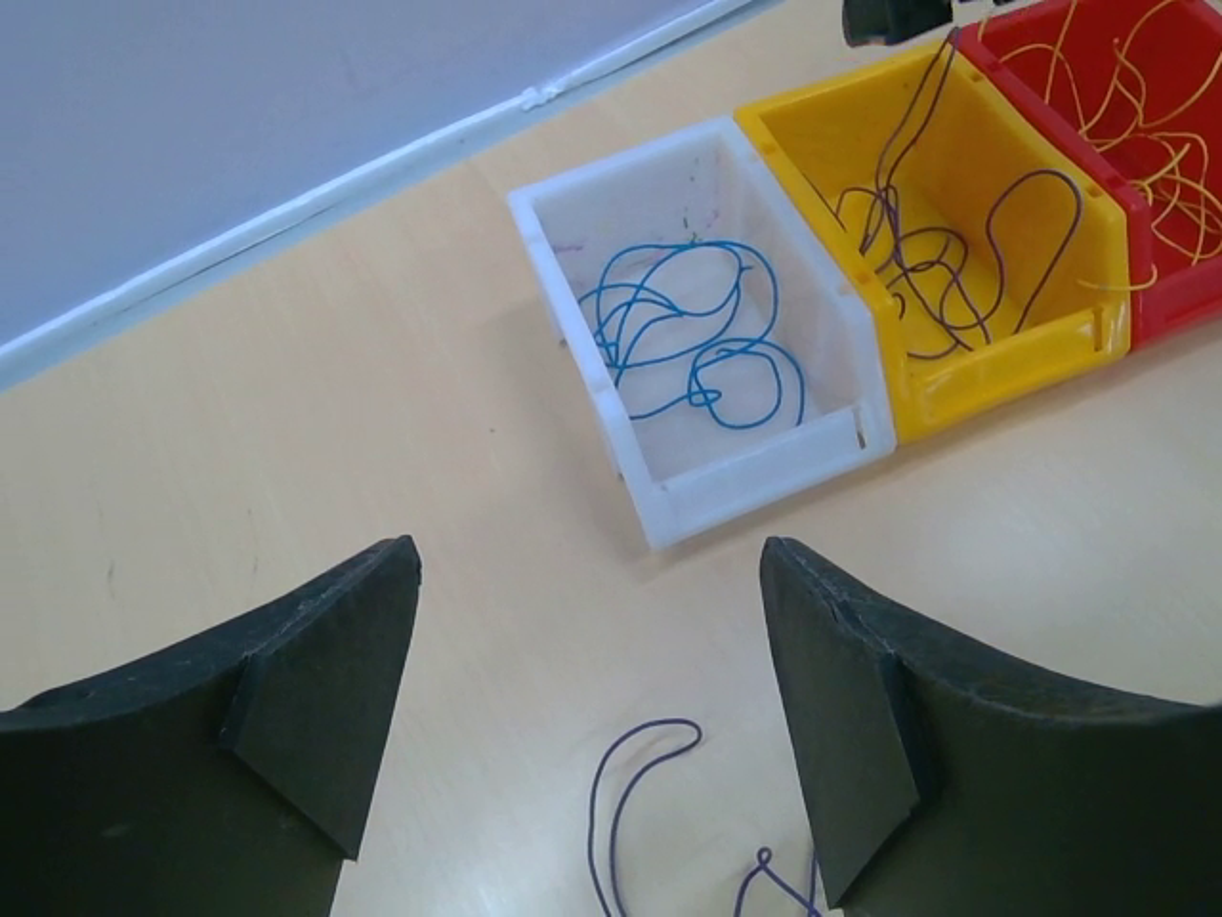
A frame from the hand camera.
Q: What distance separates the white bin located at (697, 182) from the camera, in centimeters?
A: 39 cm
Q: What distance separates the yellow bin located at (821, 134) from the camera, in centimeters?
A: 39 cm
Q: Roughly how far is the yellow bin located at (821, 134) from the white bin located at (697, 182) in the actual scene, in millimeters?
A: 72 mm
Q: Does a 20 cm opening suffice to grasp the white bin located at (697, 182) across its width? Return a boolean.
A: true
